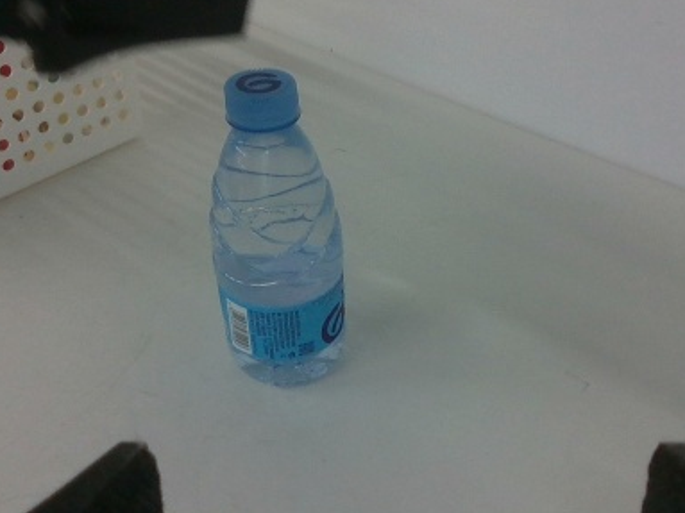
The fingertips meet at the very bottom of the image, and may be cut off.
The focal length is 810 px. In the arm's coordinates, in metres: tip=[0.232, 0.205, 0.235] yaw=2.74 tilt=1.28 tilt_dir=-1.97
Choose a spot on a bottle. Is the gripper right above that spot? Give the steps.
Bottle: pixel (278, 252)
Spot straight below the gripper: below the picture
Offset right in the picture ≈ -0.046 m
Offset up in the picture ≈ 0.235 m
Picture right, in the arm's axes = (cos(yaw), sin(yaw)) = (cos(2.74), sin(2.74)) = (-0.920, 0.391)
Picture up, in the arm's axes = (-sin(yaw), cos(yaw)) = (-0.391, -0.920)
Move = offset right * picture right + offset up * picture up = -0.046 * (-0.920, 0.391) + 0.235 * (-0.391, -0.920) = (-0.050, -0.234) m
Target = tip + move = (0.232, 0.205) + (-0.050, -0.234) = (0.182, -0.029) m
Distance to move = sqrt((-0.050)^2 + (-0.234)^2) = 0.239 m
Lined up (within 0.02 m)? 0.239 >= 0.02, so no
